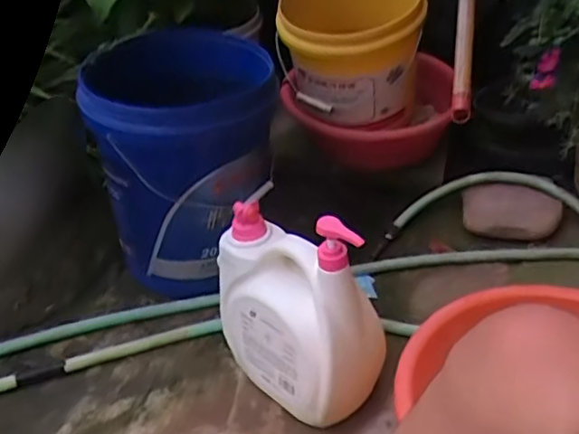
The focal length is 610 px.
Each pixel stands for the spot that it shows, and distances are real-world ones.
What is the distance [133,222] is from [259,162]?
0.229 metres

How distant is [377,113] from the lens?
1181 millimetres

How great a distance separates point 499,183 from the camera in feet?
3.710

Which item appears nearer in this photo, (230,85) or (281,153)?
(230,85)

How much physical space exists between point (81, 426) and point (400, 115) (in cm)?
78.2

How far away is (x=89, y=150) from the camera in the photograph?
1061 mm

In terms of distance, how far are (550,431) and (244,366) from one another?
66.0 cm

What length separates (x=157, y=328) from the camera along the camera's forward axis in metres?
1.042

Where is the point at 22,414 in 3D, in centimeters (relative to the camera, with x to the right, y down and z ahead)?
(-39.3, 29.1, 89.7)

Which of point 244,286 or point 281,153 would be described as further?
point 281,153

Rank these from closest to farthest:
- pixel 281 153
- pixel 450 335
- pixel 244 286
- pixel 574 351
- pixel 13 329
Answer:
pixel 574 351 → pixel 450 335 → pixel 244 286 → pixel 13 329 → pixel 281 153

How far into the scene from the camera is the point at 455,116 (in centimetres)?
98.3

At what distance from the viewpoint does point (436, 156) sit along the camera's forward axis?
116.6 centimetres

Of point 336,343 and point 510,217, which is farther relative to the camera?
point 510,217

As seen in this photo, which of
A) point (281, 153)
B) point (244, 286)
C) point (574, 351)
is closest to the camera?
point (574, 351)

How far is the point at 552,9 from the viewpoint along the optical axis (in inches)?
37.05

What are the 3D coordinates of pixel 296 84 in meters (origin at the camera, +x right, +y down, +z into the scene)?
(0.013, -0.264, 1.213)

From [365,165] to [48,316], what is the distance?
25.92 inches

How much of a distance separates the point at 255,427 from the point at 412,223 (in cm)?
48.4

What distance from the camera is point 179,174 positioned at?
91.1cm

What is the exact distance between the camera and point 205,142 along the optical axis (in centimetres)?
87.0

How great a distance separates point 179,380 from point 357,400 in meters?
0.283

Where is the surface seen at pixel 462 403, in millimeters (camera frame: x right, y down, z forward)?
(99, 106, 347)
